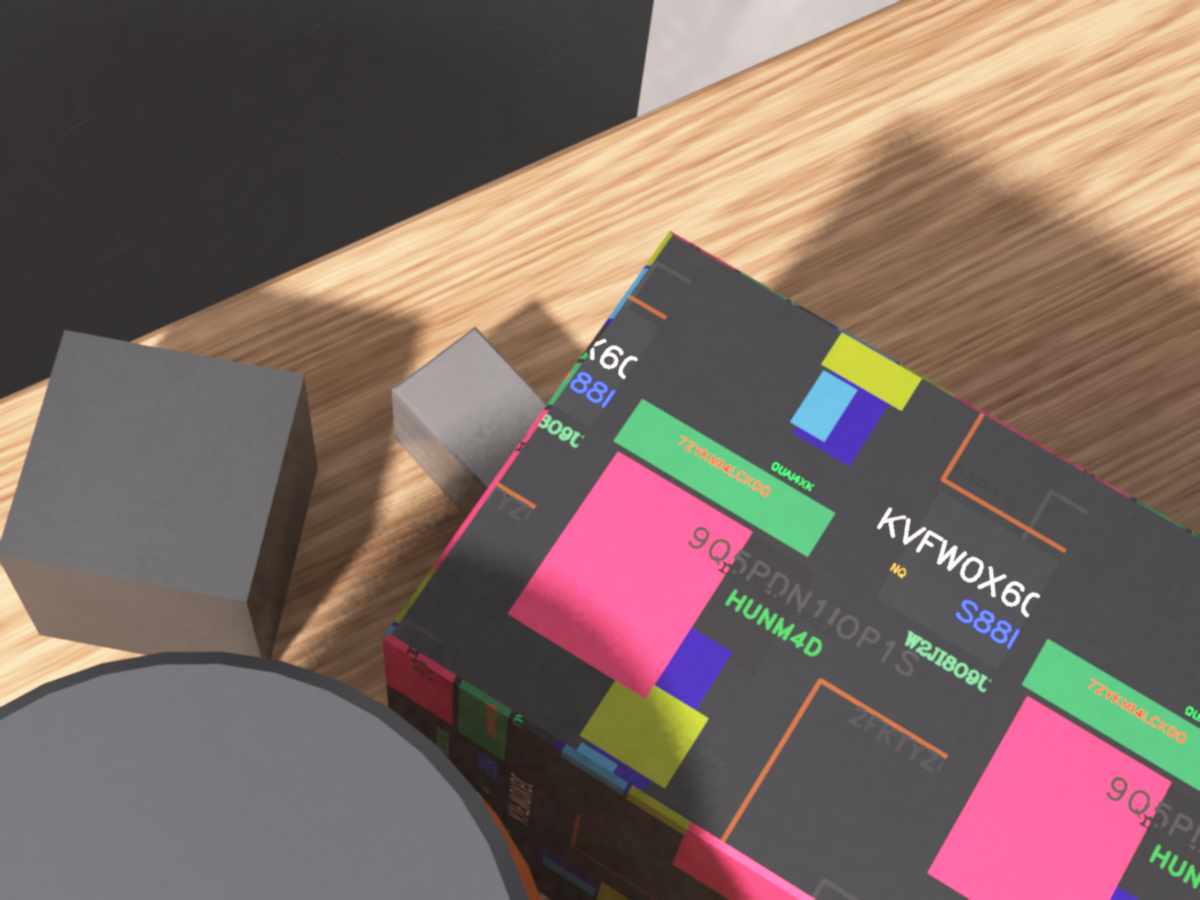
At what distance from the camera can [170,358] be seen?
32.9 centimetres

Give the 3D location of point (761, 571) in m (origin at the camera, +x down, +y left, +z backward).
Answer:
(0.015, -0.020, -0.273)

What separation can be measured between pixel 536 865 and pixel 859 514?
8.2cm

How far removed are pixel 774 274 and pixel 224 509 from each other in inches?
4.42

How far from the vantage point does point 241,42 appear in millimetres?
769

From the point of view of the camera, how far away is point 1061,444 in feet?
1.225

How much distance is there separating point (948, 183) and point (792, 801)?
0.533 feet

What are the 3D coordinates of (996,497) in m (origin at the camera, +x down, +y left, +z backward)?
(0.006, -0.050, -0.279)

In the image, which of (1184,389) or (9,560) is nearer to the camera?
(9,560)

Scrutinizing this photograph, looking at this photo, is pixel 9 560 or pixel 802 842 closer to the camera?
pixel 802 842

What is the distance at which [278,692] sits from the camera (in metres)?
0.228

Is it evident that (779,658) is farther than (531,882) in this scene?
Yes

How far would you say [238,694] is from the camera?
0.745 ft

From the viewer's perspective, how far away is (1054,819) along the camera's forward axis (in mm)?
263

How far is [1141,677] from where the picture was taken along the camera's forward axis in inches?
10.68

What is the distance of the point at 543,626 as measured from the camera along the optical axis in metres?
0.269

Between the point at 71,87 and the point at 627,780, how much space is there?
0.537 meters
